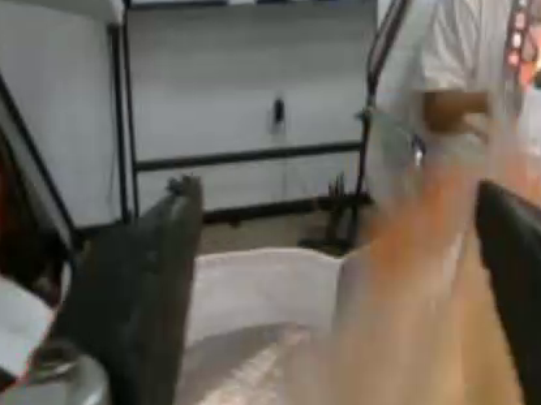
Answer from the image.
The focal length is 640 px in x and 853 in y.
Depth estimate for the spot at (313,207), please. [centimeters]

322.6

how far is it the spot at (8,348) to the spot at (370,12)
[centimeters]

203.3

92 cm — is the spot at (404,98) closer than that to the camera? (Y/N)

N

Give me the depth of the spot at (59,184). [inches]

113.3

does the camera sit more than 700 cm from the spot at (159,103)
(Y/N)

N

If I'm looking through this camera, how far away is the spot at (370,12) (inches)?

120.3

